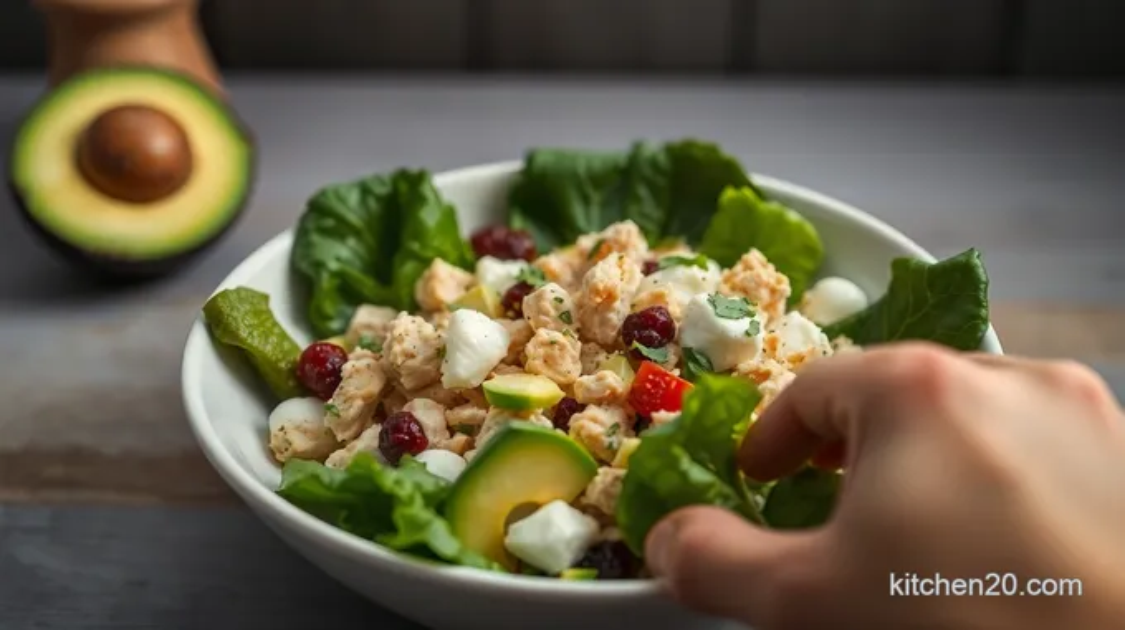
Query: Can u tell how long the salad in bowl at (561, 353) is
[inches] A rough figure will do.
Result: Approx. 8 in
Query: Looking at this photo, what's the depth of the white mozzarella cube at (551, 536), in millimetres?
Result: Approx. 553 mm
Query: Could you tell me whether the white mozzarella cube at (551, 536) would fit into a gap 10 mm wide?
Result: Nope
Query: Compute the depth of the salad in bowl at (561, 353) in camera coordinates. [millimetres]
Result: Approx. 611 mm
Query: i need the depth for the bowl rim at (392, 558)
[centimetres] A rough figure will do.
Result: Approx. 55 cm
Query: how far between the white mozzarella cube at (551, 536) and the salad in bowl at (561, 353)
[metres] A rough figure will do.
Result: Approx. 0.07 m
